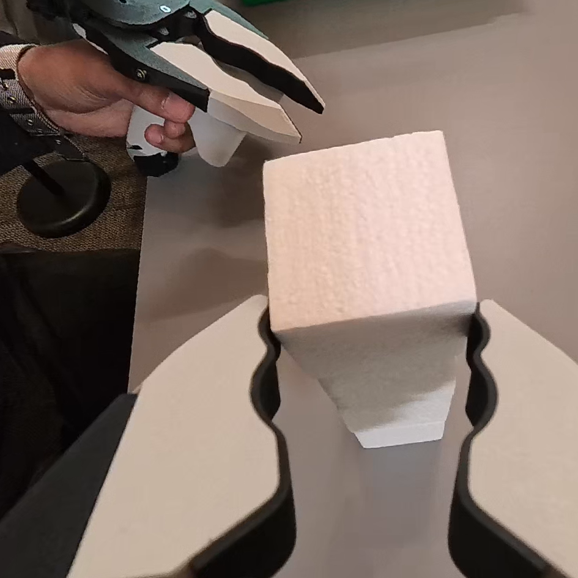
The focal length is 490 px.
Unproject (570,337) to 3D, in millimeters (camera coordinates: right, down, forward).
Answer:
(180, 31, 283)

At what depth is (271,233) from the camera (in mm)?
128

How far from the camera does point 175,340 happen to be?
354 mm

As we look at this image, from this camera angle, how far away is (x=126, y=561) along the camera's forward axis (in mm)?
66

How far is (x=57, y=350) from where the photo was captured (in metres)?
0.467

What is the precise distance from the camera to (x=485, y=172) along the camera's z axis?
1.170 feet

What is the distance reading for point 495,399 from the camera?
0.281ft

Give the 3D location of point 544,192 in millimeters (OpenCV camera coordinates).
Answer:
(188, -69, 336)

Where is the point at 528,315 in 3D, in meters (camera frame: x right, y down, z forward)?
(0.158, 0.018, 0.296)

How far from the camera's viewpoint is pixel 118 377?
1.522 feet

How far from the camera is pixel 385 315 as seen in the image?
0.362 feet

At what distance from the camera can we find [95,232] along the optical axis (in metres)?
1.400
